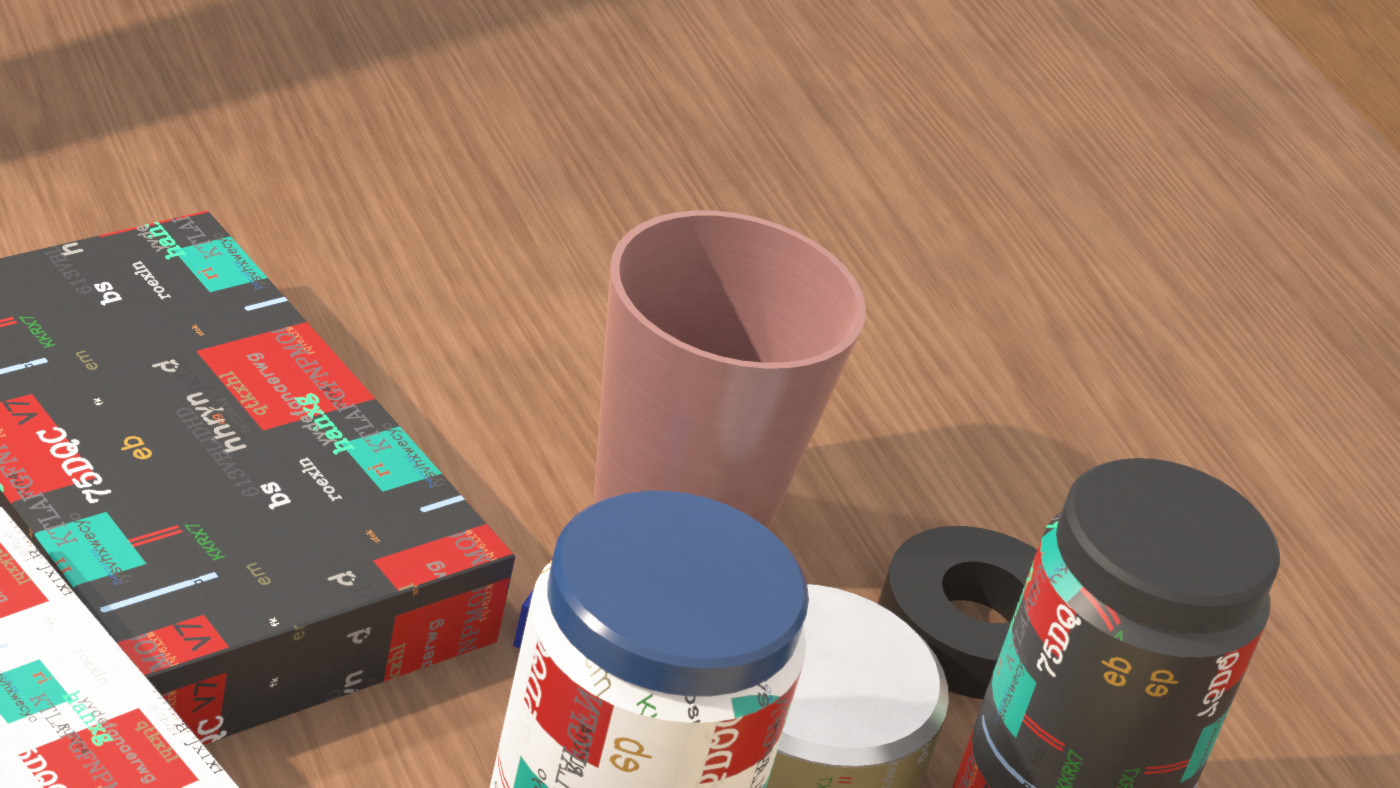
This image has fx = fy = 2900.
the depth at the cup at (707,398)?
38 inches

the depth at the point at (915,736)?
37 inches

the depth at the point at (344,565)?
37 inches

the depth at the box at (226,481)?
38 inches

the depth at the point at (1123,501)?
34 inches

